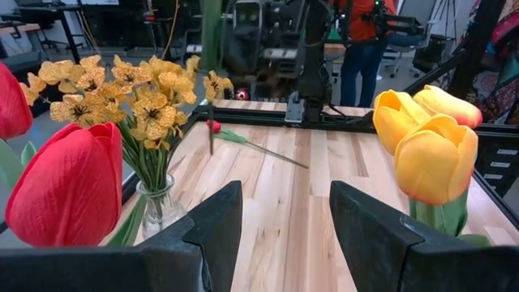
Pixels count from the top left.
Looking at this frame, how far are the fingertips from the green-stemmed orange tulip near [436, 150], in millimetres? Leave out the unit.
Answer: 62
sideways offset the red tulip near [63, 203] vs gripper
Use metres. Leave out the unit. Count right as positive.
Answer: -0.07
